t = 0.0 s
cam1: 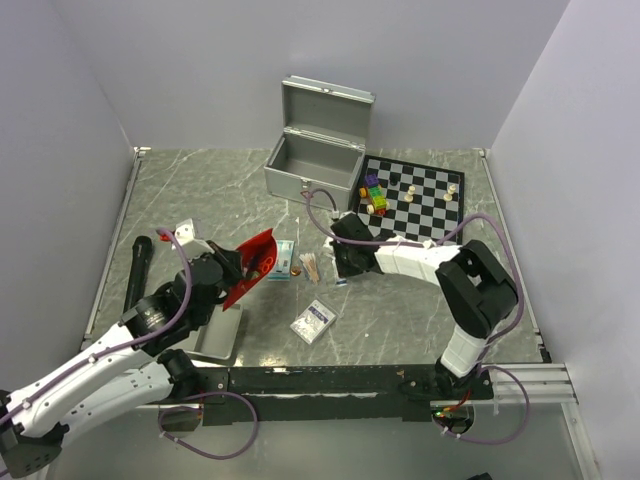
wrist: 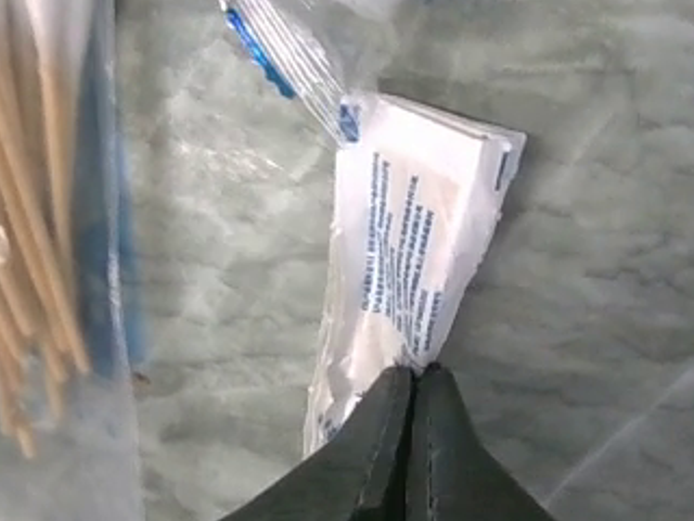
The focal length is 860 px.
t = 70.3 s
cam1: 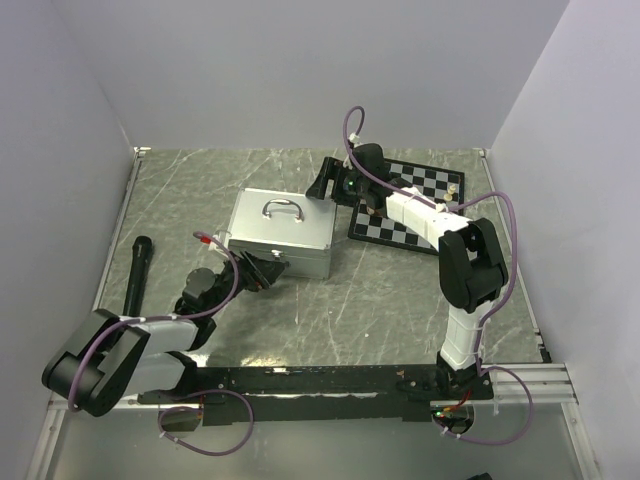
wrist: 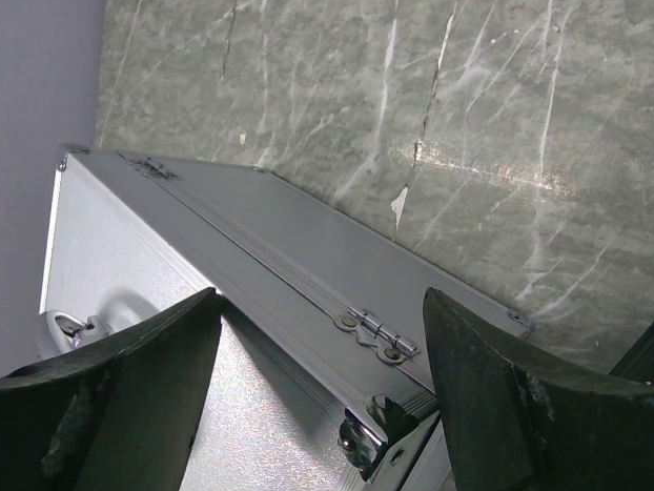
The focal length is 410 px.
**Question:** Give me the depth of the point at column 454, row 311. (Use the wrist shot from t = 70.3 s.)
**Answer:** 11.6cm.

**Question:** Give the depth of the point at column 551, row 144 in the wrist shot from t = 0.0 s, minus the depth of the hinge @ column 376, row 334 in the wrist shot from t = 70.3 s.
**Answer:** -2.5cm.

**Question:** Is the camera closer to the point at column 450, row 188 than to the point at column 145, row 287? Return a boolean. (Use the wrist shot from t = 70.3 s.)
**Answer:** False

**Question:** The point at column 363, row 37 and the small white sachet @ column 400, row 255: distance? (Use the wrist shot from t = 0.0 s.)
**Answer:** 3.5cm.

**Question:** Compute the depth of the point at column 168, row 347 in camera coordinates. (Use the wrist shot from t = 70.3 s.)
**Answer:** 10.3cm.

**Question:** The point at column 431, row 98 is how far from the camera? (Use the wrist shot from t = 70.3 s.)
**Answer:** 26.3cm.

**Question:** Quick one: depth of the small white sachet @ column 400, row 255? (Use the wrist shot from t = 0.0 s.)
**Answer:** 13.8cm.

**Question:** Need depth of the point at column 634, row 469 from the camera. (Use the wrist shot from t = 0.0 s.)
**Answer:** 14.9cm.

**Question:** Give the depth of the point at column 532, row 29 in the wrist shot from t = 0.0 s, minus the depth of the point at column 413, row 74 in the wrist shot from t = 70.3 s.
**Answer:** -14.1cm.

